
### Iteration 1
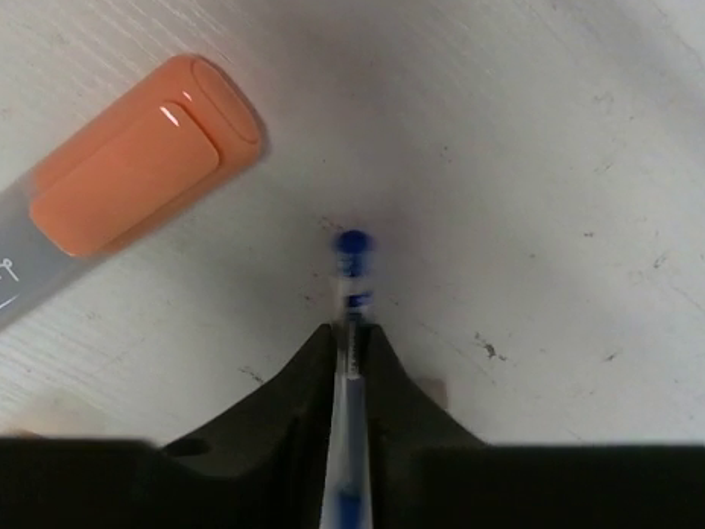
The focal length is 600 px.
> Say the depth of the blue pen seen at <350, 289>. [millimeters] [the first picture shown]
142 mm

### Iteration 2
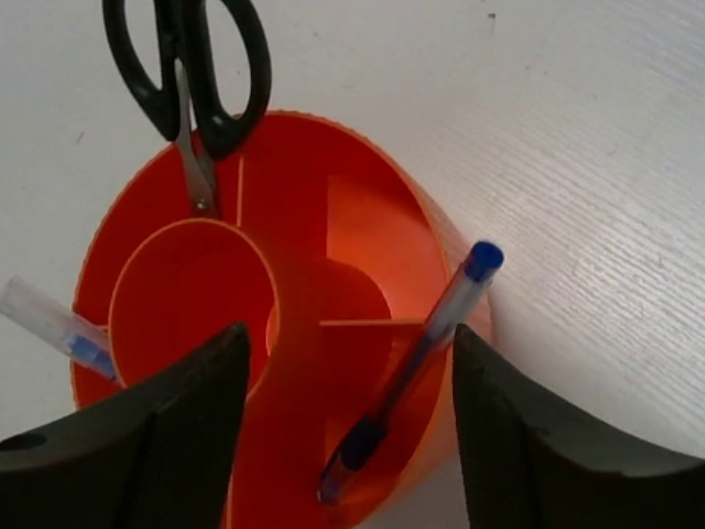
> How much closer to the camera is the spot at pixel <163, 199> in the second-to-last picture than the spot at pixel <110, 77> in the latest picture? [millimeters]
265 mm
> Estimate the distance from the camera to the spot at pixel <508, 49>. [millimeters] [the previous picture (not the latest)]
110 mm
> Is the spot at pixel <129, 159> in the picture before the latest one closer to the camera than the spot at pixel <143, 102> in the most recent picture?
Yes
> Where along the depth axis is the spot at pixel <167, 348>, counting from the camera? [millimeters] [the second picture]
204 mm
